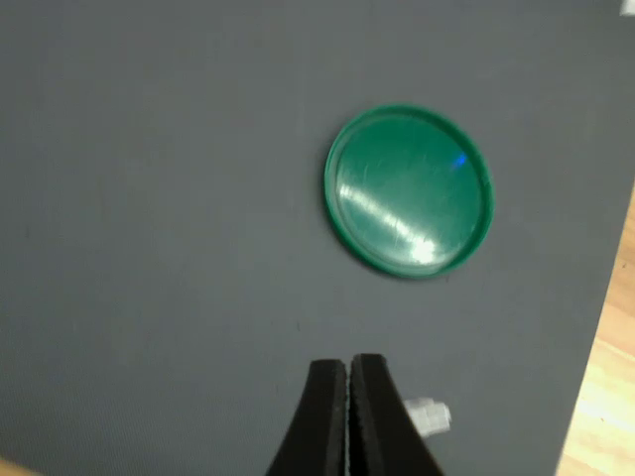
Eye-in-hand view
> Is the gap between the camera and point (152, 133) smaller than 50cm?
Yes.
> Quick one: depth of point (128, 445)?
23.5cm.
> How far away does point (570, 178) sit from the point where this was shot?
31.5cm.
